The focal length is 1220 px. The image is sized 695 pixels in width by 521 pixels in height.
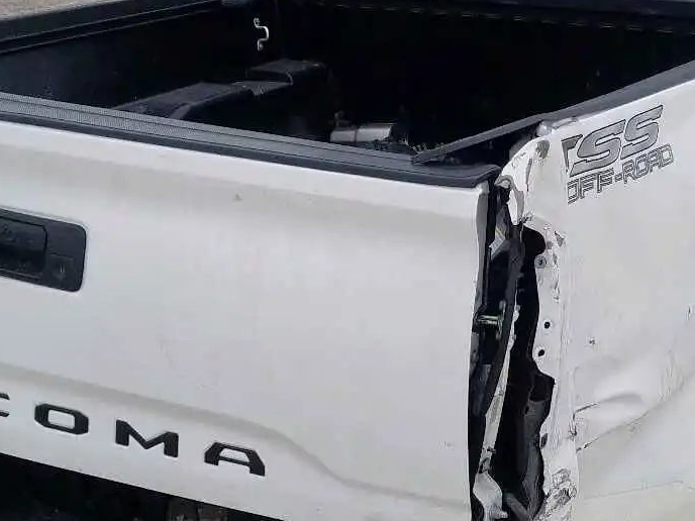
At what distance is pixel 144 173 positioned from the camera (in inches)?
81.6

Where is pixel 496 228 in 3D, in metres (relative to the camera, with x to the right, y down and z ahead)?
(0.23, -0.05, 1.87)

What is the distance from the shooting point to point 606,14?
3.81 metres

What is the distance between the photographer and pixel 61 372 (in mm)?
2251

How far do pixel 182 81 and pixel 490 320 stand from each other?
2.34 meters

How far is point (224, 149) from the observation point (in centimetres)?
201

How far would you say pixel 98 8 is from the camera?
11.7 ft

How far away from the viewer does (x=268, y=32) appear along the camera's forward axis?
14.0ft

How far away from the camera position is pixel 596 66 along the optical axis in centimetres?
389

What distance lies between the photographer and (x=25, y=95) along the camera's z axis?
3.33 meters

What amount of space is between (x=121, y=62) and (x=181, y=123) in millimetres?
1682

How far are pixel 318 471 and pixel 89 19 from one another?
1957mm

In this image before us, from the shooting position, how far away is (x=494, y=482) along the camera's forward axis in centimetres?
202

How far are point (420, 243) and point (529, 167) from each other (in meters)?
0.21

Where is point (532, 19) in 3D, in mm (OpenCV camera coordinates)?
(604, -785, 3919)

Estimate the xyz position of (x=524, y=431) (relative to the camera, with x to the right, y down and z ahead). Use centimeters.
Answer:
(29, 28, 201)

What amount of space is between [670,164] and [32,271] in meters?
1.17
